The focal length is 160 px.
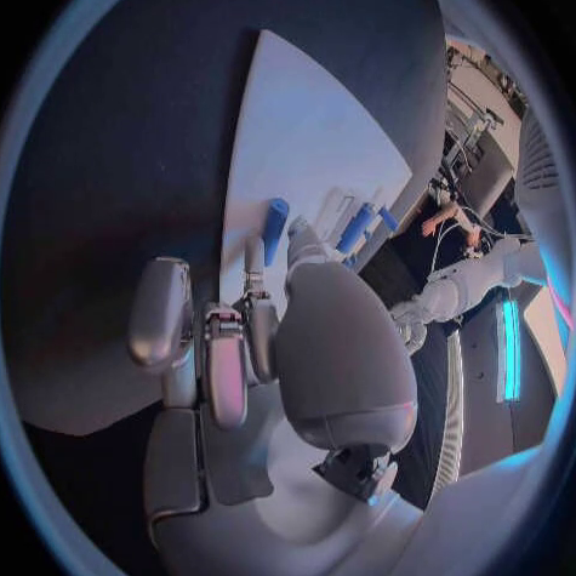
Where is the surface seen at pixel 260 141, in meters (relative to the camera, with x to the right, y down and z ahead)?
(-0.015, -0.064, 0.074)

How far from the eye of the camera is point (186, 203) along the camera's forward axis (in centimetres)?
7.6

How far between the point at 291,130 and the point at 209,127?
1.86 inches

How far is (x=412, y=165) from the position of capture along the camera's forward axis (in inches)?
9.24

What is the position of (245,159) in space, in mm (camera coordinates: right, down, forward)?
(-23, -57, 77)

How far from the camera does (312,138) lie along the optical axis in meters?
0.091

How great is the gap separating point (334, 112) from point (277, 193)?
6.2 centimetres

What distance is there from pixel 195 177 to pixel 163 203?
21 mm

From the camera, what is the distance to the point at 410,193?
14.57 inches

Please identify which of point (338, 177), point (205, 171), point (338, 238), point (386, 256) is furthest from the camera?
point (386, 256)

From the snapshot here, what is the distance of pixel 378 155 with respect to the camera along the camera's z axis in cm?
14.7

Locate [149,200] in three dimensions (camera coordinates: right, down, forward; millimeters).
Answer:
(-70, -36, 60)

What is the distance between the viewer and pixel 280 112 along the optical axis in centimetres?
6.7

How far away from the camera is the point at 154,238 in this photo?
75mm

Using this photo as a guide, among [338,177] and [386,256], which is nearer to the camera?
[338,177]

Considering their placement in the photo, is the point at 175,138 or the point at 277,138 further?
the point at 277,138

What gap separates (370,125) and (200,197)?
0.148m

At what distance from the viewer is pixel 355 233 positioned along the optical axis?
0.187 m

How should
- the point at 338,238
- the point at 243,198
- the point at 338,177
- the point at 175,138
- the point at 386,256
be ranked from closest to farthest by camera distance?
the point at 175,138, the point at 243,198, the point at 338,177, the point at 338,238, the point at 386,256

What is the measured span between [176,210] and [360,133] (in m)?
0.150

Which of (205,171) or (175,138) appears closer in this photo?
(175,138)

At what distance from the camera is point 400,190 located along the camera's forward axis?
0.939 feet

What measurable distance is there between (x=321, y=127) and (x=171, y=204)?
101 mm
